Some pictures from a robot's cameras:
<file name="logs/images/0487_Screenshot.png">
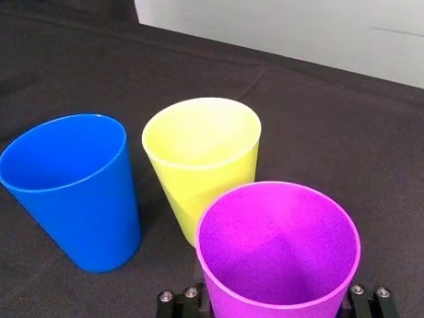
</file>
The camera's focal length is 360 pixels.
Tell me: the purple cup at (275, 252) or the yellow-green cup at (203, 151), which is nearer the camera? purple cup
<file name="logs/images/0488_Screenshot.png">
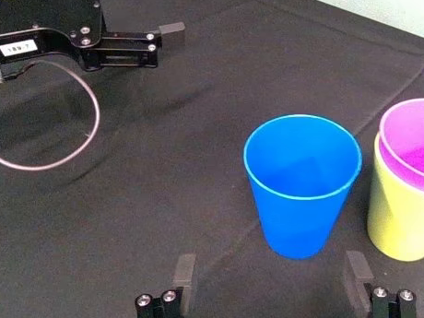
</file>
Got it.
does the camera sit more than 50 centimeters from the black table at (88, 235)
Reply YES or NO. NO
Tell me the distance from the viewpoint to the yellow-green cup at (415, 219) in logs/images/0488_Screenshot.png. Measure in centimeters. 18.7
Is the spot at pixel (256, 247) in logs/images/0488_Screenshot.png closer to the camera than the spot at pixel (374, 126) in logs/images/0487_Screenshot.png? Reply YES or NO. YES
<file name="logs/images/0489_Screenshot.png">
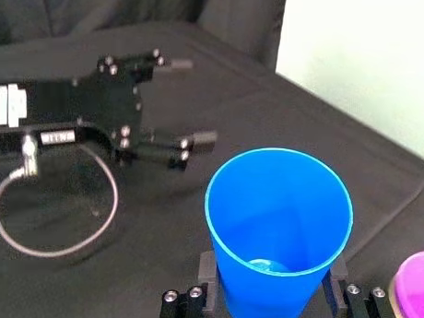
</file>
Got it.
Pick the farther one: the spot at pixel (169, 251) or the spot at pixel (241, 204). spot at pixel (169, 251)
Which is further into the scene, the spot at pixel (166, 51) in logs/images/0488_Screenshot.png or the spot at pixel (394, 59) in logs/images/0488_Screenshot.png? spot at pixel (166, 51) in logs/images/0488_Screenshot.png
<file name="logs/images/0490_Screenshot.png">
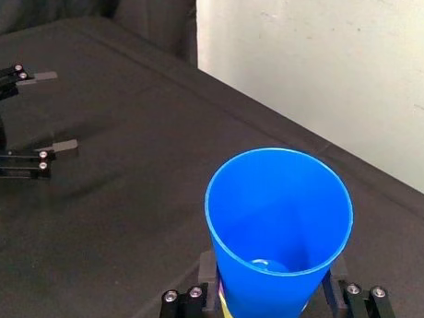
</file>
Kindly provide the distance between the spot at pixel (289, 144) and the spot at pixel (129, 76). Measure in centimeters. 28.7
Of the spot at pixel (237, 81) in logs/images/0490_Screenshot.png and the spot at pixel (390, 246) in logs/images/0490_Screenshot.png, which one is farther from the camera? spot at pixel (237, 81) in logs/images/0490_Screenshot.png
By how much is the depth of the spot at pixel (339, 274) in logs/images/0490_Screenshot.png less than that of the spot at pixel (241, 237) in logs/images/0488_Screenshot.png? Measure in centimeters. 10.1
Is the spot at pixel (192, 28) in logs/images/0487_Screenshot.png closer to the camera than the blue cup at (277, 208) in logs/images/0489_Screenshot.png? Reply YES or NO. NO
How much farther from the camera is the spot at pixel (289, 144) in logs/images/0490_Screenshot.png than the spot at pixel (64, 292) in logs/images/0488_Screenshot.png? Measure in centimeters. 22.1
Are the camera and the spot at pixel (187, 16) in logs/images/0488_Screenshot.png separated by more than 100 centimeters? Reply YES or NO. NO
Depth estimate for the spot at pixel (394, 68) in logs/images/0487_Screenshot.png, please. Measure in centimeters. 61.0
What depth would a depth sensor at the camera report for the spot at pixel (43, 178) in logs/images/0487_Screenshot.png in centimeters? 22.0
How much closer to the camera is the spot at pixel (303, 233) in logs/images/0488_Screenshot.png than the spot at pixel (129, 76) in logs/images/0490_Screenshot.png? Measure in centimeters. 38.6
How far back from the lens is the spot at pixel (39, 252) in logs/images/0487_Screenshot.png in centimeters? 25.0
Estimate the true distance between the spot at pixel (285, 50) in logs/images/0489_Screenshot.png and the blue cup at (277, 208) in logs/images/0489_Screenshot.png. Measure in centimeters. 83.0
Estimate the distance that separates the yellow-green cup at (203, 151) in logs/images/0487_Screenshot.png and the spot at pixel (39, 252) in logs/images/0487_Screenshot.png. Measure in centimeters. 12.6
